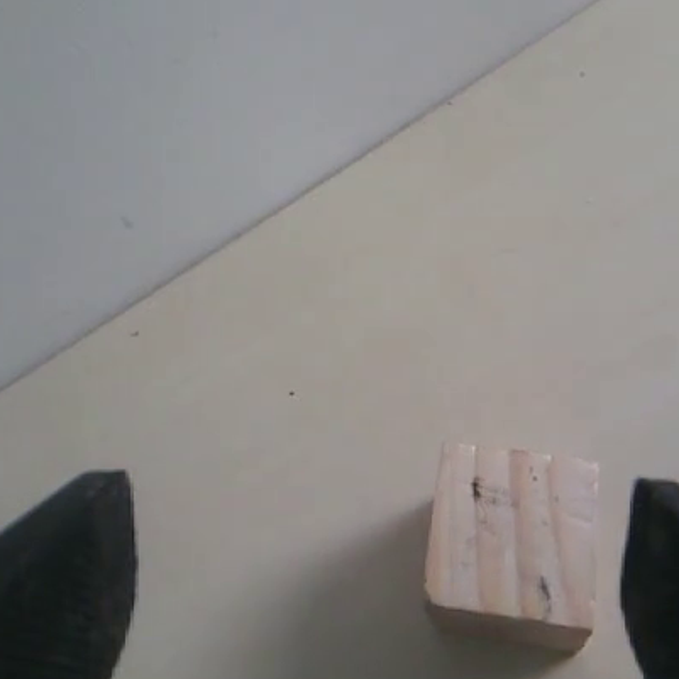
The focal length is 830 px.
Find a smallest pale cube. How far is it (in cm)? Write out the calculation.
Pixel: (508, 576)
Endpoints: (431, 538), (594, 557)
Apparent size = √((594 − 431)² + (557 − 538)²) = 164 px
Real size ≈ 4.7 cm
Depth = focal length × real size / apparent size = 830 × 4.7 / 164 = 23.8 cm
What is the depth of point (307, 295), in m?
0.35
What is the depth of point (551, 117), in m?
0.38
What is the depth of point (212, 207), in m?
0.34
